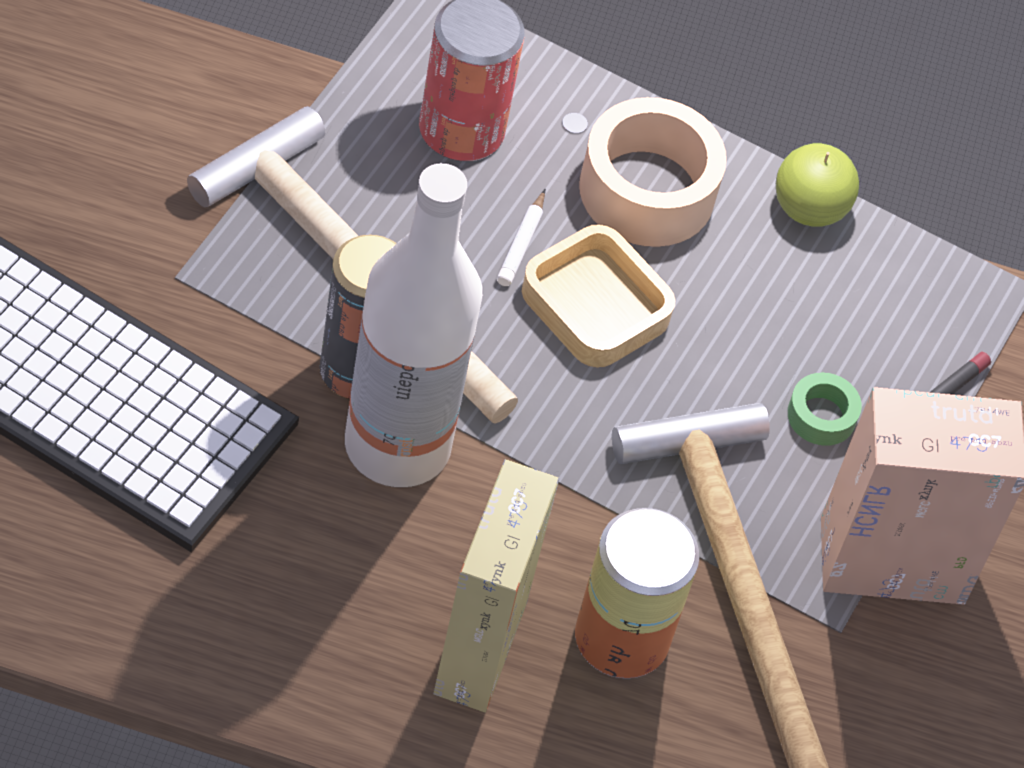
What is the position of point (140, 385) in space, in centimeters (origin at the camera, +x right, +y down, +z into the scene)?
(-26.1, 0.1, 213.9)

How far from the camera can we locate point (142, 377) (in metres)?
2.139

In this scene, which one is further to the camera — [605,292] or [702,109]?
[702,109]

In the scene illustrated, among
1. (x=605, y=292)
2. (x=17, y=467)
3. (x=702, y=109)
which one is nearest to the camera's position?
(x=17, y=467)

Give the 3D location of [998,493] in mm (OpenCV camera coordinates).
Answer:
(322, 72, 2015)

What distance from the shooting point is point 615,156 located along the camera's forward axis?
7.609ft

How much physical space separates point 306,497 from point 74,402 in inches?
6.86

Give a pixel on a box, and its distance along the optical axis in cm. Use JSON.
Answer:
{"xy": [922, 495], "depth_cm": 202.0}

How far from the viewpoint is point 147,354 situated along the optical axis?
7.055ft

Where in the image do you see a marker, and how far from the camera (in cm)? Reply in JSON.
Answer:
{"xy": [521, 241], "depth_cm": 225.2}

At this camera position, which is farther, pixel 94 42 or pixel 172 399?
pixel 94 42

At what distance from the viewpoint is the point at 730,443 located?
2173 millimetres

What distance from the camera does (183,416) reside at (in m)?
2.125

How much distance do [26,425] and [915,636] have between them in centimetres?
63.4

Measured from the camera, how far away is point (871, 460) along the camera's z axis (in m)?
2.007

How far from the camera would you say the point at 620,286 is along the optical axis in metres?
2.250

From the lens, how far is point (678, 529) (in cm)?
200.0

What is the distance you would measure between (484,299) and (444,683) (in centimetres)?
33.1

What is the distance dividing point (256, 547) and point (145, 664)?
118 millimetres
